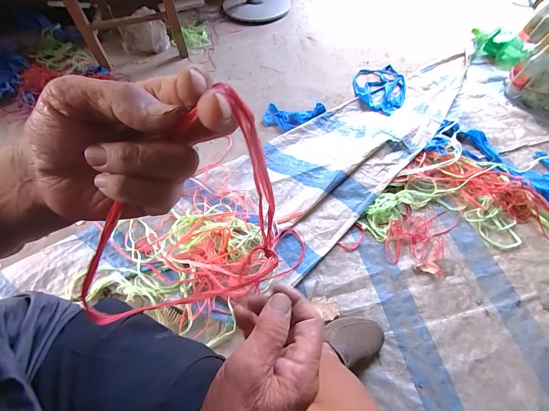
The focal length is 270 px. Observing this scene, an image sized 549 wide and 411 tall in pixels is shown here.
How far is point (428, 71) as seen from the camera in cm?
139.2

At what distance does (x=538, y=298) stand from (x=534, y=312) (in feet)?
0.17

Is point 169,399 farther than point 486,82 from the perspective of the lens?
No

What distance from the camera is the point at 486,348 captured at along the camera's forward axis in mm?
709

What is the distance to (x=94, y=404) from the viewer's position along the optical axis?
0.24 metres

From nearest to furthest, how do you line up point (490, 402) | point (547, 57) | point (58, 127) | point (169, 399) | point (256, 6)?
point (58, 127), point (169, 399), point (490, 402), point (547, 57), point (256, 6)

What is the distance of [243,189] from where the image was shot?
3.089ft

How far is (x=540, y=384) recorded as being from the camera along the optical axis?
66.9 cm

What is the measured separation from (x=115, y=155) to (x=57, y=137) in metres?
0.03

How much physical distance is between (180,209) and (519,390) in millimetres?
1056

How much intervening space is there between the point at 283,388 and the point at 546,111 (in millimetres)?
1741

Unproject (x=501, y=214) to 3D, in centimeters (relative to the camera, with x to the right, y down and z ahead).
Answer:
(76.9, 3.0, 90.1)

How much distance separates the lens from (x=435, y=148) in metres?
1.02

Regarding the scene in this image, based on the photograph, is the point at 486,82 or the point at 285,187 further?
the point at 486,82

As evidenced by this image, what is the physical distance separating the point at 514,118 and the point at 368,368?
4.253 ft

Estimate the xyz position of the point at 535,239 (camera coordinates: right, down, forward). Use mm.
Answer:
(858, 113, 877)

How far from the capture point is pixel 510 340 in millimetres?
720

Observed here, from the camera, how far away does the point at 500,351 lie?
0.71m

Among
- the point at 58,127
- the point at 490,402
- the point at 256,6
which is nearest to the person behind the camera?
the point at 58,127

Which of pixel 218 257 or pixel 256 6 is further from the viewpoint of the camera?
pixel 256 6

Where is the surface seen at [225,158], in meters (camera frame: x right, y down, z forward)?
(-0.195, -0.188, 1.062)

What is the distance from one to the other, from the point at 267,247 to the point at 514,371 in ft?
2.76

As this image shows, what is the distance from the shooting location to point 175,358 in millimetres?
277
